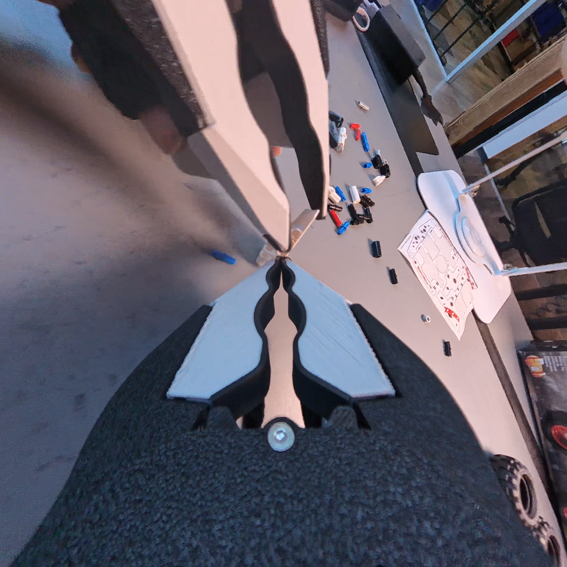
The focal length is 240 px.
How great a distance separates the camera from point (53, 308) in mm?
109

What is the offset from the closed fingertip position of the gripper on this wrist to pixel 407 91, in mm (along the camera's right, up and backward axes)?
(207, 306, -245)

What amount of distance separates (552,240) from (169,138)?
7.876 ft

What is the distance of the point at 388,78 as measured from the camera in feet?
1.215

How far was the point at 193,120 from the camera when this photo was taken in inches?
2.95

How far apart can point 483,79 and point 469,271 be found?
565.4 cm

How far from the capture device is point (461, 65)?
9.319 ft

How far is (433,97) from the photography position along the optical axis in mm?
2586

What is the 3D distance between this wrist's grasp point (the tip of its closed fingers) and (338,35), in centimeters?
37.0

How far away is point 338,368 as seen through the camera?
2.79 inches

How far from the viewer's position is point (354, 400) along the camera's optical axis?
63 millimetres

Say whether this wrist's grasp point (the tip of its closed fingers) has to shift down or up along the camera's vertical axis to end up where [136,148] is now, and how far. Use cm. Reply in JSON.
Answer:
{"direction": "up", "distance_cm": 6.9}

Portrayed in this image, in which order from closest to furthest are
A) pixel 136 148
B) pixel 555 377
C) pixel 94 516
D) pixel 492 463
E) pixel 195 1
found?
pixel 94 516
pixel 195 1
pixel 136 148
pixel 492 463
pixel 555 377

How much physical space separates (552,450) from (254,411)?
0.417 m

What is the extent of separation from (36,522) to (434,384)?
0.501 ft

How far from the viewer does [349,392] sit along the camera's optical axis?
0.065 m

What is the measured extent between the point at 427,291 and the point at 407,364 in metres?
0.237

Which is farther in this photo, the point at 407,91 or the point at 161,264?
the point at 407,91

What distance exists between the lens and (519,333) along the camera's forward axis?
379 mm

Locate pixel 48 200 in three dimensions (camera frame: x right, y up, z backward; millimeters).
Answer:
(-117, 41, -119)

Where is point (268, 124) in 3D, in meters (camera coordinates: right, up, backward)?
(-0.008, 0.085, -0.127)

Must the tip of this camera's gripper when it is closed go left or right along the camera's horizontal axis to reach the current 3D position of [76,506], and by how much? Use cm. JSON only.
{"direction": "left", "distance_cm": 3.9}

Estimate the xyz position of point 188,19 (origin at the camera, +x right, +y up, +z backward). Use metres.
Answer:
(-0.027, 0.074, -0.067)

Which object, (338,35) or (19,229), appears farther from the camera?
(338,35)

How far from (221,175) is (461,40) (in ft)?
18.855

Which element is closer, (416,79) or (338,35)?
(338,35)

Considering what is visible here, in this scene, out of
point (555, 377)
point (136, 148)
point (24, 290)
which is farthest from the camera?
point (555, 377)
